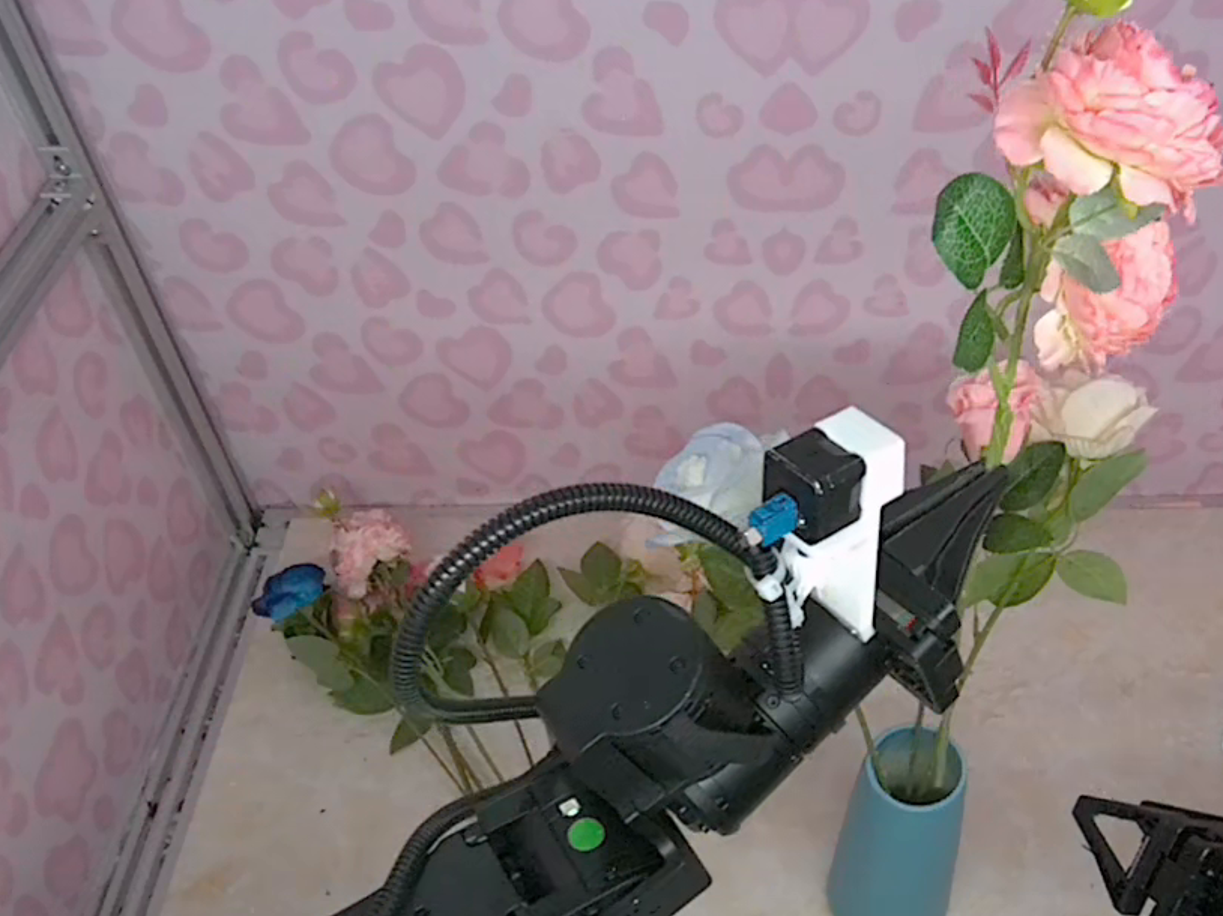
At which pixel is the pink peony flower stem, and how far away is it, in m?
(365, 541), 1.046 m
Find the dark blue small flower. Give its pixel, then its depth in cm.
(295, 590), 107.0 cm
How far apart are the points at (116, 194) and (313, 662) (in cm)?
44.2
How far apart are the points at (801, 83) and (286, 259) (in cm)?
49.3
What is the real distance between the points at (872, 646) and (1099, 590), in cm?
30.9
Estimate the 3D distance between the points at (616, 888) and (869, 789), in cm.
34.9
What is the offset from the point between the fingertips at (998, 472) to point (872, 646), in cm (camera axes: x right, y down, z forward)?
-6.2, 7.8, -3.4
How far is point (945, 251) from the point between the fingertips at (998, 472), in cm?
13.3
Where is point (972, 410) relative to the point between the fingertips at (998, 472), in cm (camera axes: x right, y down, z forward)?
2.2, -5.4, 15.2
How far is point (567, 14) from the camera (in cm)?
88.3
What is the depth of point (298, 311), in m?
1.078
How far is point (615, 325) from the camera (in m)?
1.096
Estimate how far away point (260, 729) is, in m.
1.067
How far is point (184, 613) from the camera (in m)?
1.167
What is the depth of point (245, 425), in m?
1.186
